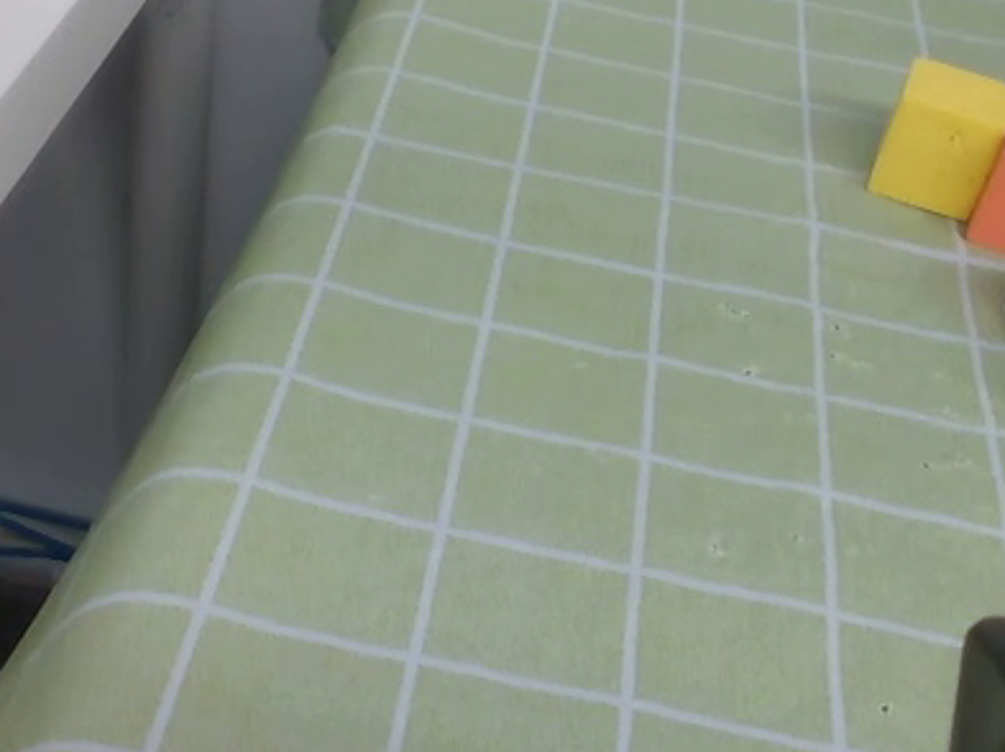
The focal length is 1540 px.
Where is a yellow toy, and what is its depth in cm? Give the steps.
Pixel: (950, 126)
Edge pixels: (921, 208), (966, 72)
Size in pixels = sqrt((966 - 921)**2 + (208 - 72)**2) = 143 px
True size ~ 4.6 cm
Distance from the camera = focal length * true size / size in pixels = 1540 * 4.6 / 143 = 49.5 cm
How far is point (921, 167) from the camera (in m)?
0.506
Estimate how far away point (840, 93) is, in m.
0.564
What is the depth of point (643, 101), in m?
0.538
